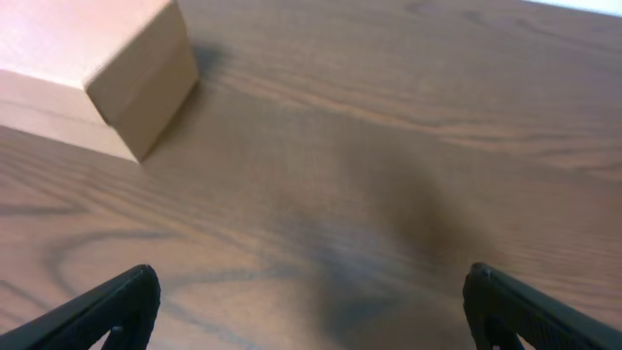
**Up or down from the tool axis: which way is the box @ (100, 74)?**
up

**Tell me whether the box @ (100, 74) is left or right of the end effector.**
left

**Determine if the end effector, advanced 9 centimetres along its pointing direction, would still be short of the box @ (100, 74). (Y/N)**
Y

